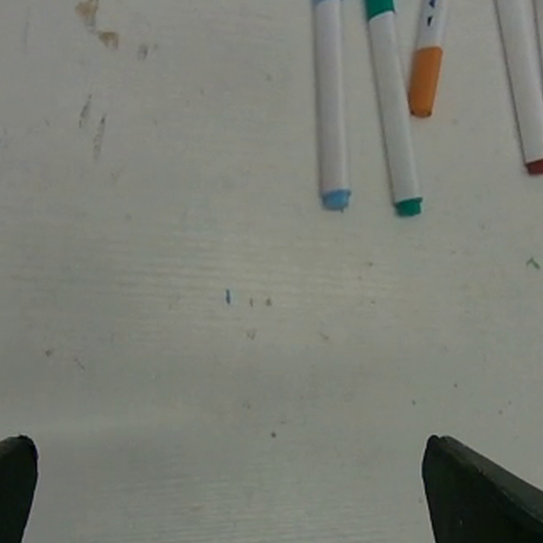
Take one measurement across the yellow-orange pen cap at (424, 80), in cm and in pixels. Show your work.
Actual size ≈ 3.2 cm
Endpoints: (420, 117), (429, 48)
Size in the image = √((429 - 420)² + (117 - 48)²) = 70 px
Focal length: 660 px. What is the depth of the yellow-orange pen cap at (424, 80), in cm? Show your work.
Distance from the camera = focal length · actual size / size in the image = 660 · 3.2 / 70 = 30.2 cm
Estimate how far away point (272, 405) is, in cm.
29.3
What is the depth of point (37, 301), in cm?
26.4
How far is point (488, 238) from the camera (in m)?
0.33
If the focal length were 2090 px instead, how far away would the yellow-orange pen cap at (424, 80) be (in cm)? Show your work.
Distance from the camera = focal length · actual size / size in the image = 2090 · 3.2 / 70 = 95.5 cm
